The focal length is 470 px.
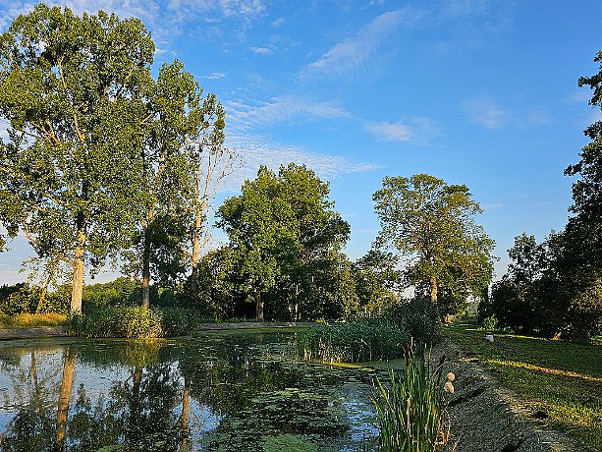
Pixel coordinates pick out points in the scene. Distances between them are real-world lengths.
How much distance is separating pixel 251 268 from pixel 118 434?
2816 cm

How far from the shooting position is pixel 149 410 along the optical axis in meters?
7.86

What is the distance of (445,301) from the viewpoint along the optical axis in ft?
119

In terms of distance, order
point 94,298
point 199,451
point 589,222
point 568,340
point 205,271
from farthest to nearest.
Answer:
point 94,298, point 205,271, point 568,340, point 589,222, point 199,451

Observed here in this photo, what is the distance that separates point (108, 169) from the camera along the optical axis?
23393mm

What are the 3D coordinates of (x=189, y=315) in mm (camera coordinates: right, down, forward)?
(-5904, 4740, 24999)

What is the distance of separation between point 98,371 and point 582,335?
19.2m

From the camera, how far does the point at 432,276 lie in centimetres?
3542

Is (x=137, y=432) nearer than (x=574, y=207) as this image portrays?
Yes

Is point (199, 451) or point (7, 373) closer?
point (199, 451)

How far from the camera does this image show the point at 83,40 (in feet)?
82.5

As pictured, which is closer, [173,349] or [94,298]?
[173,349]

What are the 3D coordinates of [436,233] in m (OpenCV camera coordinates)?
(10.61, 0.58, 37.04)

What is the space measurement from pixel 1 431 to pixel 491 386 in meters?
6.90

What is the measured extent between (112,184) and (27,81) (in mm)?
6164

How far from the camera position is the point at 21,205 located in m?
22.5

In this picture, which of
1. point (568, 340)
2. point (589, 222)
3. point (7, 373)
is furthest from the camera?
point (568, 340)

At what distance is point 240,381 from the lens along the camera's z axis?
10648mm

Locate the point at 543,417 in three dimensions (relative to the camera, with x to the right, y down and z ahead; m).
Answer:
(2.65, 2.08, 5.15)

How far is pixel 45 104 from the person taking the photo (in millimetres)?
22955

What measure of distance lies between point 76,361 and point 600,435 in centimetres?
1299

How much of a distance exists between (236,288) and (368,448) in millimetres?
30844

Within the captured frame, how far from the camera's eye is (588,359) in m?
12.4
